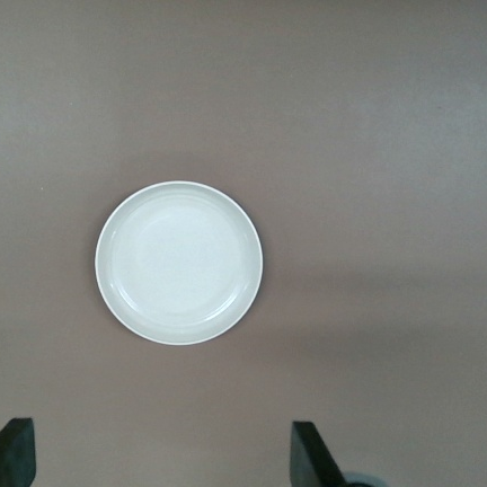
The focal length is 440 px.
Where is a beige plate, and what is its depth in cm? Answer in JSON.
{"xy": [178, 262], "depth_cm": 53.8}
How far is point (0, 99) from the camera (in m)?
0.496
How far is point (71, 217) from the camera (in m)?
0.526
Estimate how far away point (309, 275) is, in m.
0.549
